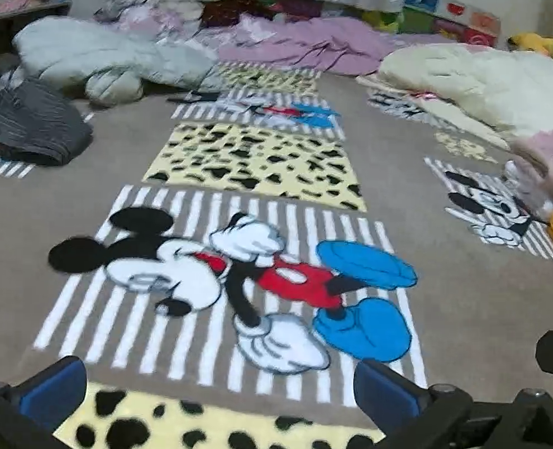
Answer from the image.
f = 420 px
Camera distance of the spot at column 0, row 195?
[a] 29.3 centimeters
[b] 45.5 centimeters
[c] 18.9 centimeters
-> [b] 45.5 centimeters
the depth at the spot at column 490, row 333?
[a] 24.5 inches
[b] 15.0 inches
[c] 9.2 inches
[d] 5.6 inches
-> [b] 15.0 inches
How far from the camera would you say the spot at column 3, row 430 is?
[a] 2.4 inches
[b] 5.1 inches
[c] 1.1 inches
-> [a] 2.4 inches
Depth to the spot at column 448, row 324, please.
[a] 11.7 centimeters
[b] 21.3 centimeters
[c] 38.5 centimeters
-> [c] 38.5 centimeters
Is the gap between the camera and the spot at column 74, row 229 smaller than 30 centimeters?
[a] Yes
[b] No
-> [b] No
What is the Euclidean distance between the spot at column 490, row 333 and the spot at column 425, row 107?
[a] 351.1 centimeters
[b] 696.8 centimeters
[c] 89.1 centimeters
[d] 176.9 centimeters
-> [c] 89.1 centimeters
